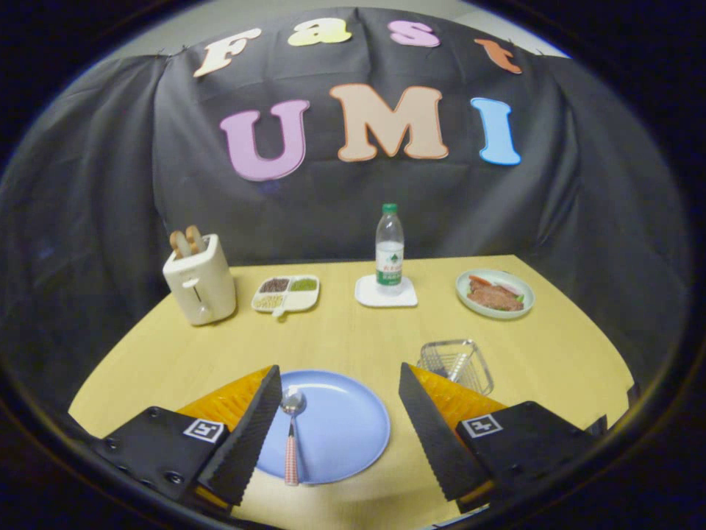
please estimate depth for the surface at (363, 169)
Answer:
Around 27.2 in.
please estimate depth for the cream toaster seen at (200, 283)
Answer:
Around 16.9 in.
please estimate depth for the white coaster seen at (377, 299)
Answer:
Around 21.4 in.
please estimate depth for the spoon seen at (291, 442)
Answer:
Around 8.2 in.
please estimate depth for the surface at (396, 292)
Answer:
Around 21.9 in.
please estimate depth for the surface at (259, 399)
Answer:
Around 3.6 in.
